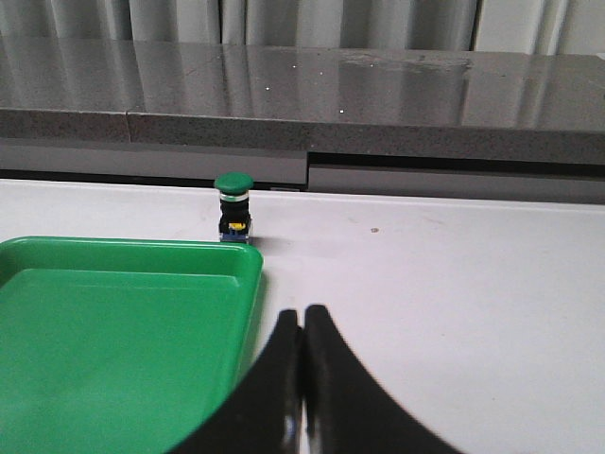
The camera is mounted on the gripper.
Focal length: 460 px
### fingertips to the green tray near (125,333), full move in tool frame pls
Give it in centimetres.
14.3 centimetres left, 14.7 centimetres down, 21.7 centimetres forward

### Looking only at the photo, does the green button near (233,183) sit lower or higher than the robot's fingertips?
higher

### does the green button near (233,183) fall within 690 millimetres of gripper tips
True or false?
true

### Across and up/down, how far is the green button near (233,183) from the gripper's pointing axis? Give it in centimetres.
6.8 centimetres left, 5.6 centimetres down

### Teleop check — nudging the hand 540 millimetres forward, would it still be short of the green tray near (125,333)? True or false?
false

